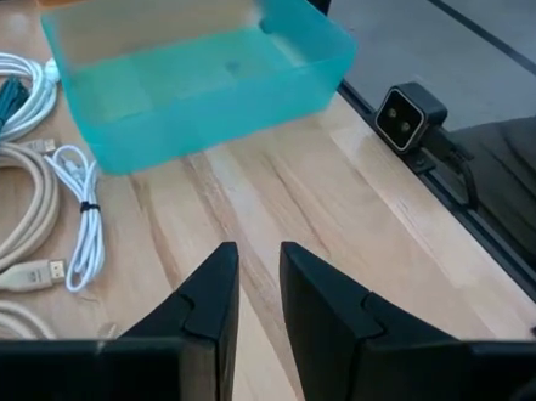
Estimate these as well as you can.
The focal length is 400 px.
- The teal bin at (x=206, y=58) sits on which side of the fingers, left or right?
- left
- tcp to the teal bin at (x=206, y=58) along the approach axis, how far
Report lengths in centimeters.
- about 37.1 cm
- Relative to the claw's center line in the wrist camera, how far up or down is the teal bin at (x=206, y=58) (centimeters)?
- 3.9 cm up
